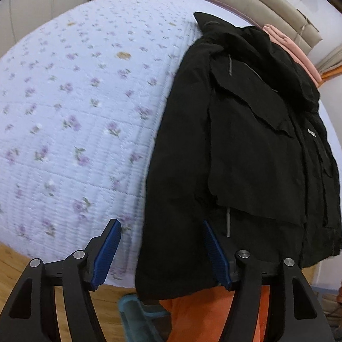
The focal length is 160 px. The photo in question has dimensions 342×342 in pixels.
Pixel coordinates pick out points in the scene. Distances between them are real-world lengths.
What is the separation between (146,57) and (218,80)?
109 millimetres

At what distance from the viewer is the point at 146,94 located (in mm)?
171

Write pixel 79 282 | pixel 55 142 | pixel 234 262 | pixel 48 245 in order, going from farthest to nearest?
pixel 55 142 > pixel 48 245 > pixel 234 262 > pixel 79 282

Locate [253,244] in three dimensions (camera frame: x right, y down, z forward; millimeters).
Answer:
(87, 75, 140)

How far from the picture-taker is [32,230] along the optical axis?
94mm

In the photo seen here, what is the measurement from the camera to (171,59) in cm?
21.0

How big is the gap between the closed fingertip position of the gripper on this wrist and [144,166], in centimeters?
5.2

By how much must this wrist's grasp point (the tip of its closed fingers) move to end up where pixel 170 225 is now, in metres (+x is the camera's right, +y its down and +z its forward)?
(0.006, -0.001, -0.011)

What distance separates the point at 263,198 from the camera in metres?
0.151

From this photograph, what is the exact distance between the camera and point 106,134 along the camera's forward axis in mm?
142

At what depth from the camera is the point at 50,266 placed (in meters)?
0.057

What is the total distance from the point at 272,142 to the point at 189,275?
193 millimetres

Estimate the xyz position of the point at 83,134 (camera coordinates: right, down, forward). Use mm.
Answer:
(-82, -36, 134)

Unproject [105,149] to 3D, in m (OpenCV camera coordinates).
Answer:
(-0.060, -0.020, 0.137)

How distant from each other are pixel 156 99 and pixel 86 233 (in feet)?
0.507

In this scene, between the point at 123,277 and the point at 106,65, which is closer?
the point at 123,277

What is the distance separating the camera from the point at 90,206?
0.119 meters

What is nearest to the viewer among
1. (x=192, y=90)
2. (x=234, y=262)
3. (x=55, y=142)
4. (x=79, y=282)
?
(x=79, y=282)

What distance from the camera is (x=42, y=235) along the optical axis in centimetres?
9.6

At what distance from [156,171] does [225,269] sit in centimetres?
8.7

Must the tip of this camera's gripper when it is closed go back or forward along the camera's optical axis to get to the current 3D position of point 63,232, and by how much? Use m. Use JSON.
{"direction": "back", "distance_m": 0.024}

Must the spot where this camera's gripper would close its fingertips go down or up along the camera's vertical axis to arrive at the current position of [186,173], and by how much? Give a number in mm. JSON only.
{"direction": "up", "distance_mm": 39}

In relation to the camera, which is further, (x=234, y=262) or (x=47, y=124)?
(x=47, y=124)

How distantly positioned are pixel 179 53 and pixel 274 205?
0.884ft

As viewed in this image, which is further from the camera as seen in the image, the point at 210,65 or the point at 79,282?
the point at 210,65

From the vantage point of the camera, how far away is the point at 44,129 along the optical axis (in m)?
0.121

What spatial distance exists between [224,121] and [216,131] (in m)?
0.019
